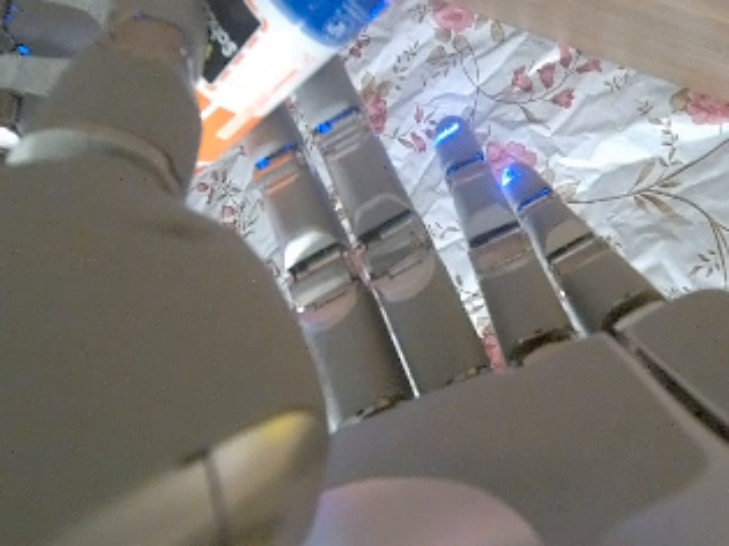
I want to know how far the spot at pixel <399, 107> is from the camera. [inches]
Estimated at 24 inches.
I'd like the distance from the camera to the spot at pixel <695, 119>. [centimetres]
43 centimetres from the camera.
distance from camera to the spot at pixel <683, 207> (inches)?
Looks like 17 inches.
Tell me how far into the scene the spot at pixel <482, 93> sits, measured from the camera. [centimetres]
Approximately 55 centimetres.
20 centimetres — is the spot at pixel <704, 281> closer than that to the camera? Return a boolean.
False
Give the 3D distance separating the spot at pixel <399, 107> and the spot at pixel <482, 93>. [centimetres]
Approximately 11 centimetres.
